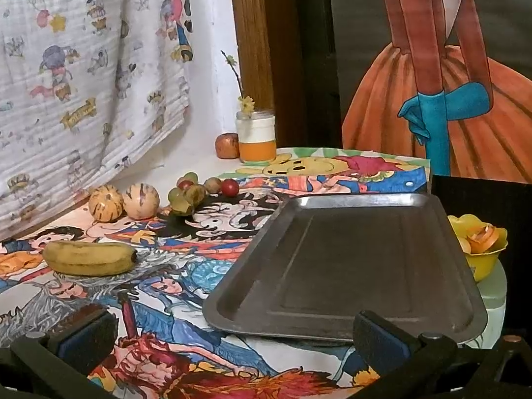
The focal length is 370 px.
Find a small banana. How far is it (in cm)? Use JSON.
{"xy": [70, 258], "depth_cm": 35.1}
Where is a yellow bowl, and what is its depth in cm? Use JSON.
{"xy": [465, 224], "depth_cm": 74.7}
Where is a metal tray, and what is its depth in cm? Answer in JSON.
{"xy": [332, 258], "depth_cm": 34.1}
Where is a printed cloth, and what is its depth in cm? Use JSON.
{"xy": [12, 46], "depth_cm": 38.2}
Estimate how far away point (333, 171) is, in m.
0.644
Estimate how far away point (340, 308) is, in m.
0.266
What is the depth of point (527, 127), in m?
0.683
